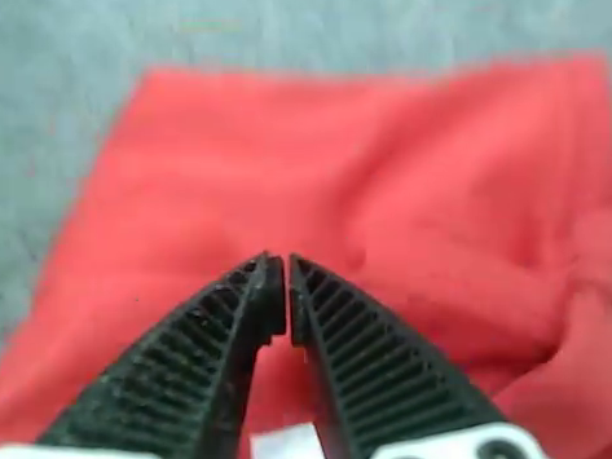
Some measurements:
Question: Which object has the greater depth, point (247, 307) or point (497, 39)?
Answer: point (497, 39)

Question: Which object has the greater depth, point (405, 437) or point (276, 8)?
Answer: point (276, 8)

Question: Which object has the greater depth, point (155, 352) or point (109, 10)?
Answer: point (109, 10)

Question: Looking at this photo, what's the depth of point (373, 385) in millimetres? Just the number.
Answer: 91

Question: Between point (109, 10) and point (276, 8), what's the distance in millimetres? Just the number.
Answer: 59

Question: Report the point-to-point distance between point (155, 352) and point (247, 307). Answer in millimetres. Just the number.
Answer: 21

